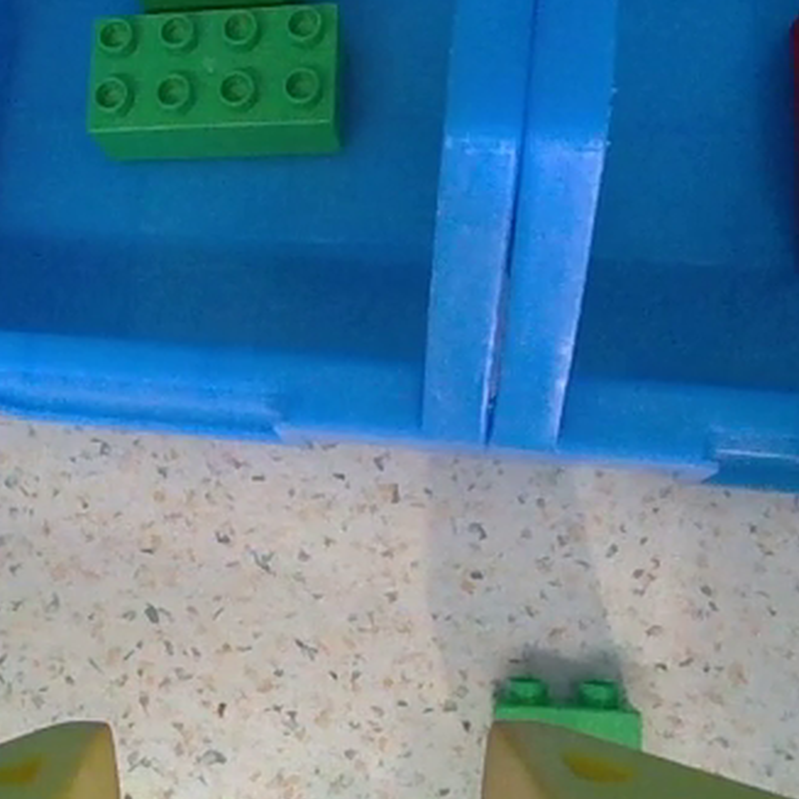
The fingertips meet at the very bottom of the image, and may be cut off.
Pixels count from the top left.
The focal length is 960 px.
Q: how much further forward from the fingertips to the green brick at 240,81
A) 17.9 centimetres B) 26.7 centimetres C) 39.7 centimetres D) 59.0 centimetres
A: A
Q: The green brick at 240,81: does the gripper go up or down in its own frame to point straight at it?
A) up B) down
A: A
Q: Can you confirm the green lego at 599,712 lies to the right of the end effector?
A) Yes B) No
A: A
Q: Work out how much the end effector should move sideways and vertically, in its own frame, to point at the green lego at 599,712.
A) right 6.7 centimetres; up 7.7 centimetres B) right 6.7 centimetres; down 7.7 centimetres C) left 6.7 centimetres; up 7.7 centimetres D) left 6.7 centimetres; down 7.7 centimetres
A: B
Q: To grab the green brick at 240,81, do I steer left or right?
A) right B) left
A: B
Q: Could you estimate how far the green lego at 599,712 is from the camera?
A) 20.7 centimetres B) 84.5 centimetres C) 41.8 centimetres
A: A
